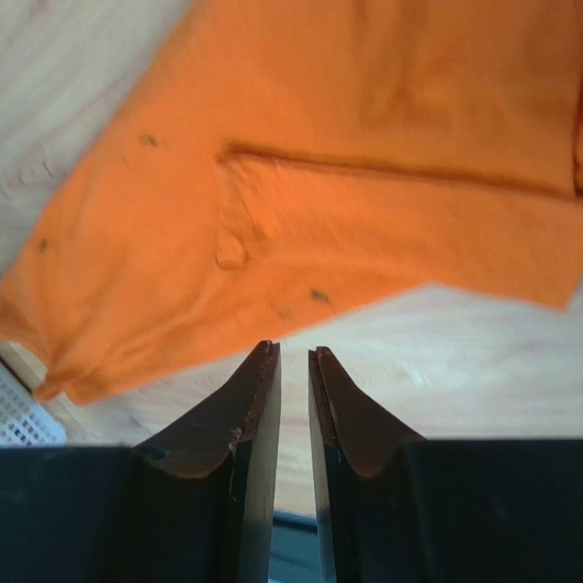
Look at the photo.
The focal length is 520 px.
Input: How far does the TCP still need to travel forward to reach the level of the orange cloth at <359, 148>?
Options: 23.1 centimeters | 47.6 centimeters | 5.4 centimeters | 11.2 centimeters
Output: 11.2 centimeters
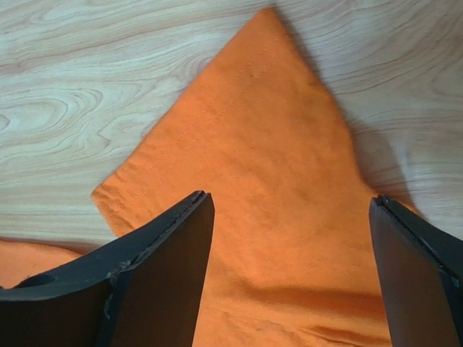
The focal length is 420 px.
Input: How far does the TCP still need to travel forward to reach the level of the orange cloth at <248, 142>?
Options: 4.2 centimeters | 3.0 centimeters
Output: 4.2 centimeters
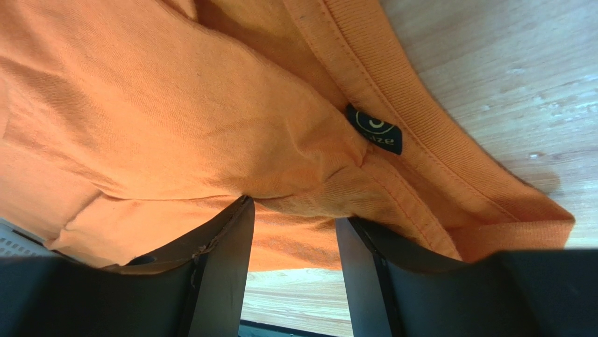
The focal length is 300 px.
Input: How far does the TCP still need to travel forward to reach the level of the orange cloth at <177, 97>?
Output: 1.7 centimeters.
